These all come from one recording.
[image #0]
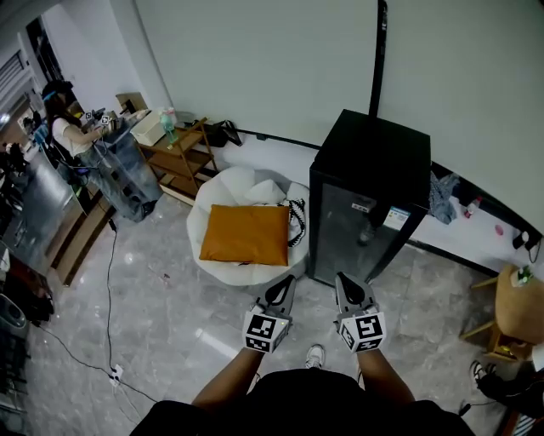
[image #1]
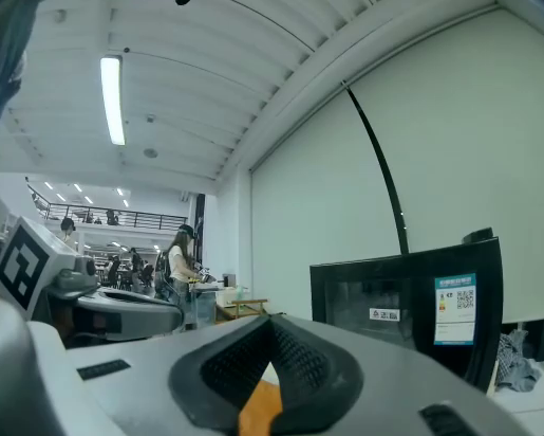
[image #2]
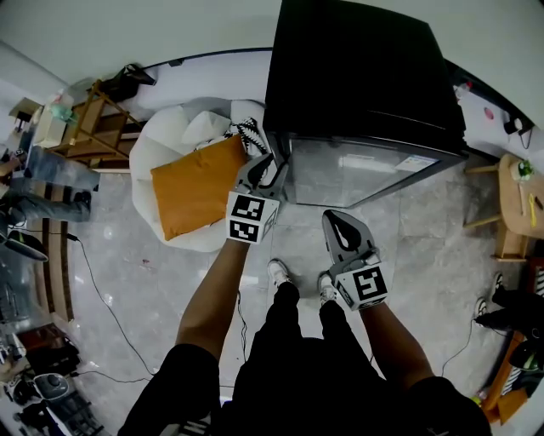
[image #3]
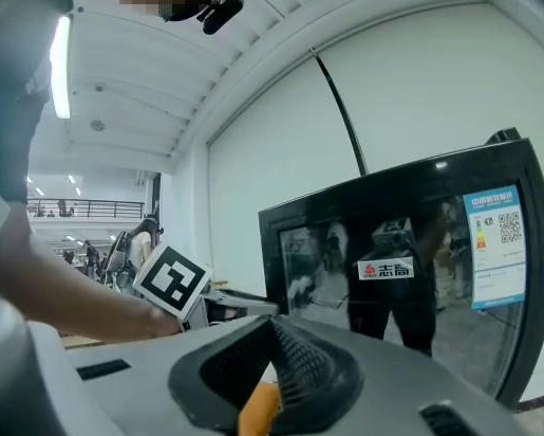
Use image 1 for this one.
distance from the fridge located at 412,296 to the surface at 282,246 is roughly 1.42m
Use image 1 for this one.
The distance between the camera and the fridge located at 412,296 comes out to 0.19m.
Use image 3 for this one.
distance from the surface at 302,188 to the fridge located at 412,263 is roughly 0.98m
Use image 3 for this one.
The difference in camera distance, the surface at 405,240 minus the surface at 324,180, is -0.83m.
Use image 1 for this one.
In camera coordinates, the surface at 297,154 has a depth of 1.63m.
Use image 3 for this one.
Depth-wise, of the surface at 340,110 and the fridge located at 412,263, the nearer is the fridge located at 412,263.
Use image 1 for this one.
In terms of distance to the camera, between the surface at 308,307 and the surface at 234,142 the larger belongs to the surface at 234,142.
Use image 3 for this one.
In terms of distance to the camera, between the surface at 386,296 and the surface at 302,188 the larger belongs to the surface at 302,188.
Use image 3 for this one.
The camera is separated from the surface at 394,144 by 0.71m.
